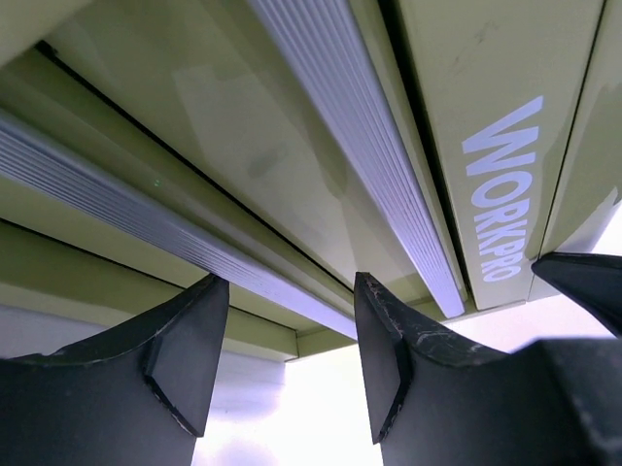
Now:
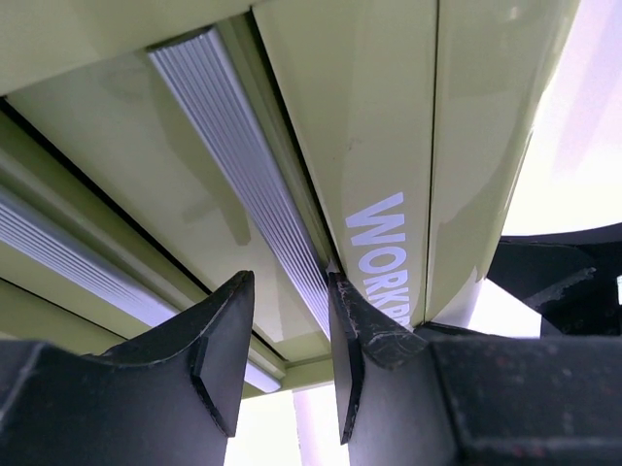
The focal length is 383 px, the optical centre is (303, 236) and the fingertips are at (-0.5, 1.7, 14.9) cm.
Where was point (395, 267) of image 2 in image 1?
[515, 197]
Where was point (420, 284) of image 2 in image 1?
[540, 215]
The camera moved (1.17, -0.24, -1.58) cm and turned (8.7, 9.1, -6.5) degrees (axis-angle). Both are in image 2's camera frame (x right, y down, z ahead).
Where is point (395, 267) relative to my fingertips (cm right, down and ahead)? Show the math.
Match in image 1: (515, 197)
Lens distortion: small
Without the rotation = (515, 197) rotated by (-8.7, -9.1, 6.5) degrees = (441, 275)
Shift in x = 441 - 395 = 46 px
Pixels from centre = 441 - 303 = 138 px
Depth = (focal length × move right - pixels from centre × move ahead) / shift = (383 × 1.17 - 138 × (-1.58)) / 46 = (448.11 - (-218.04)) / 46 = 666.15 / 46 = 14.5 cm
Right of the camera = (x - centre x) × depth / focal length = (395 - 303) × 14.5 / 383 = 3.5 cm
Down from the camera = (y - centre y) × depth / focal length = (267 - 236) × 14.5 / 383 = 1.2 cm
From the fingertips = (right, down, depth) - fingertips = (3.5, 1.2, 14.5) - (-0.5, 1.7, 14.9) = (4.0, -0.5, -0.4) cm
Between the fingers? maybe
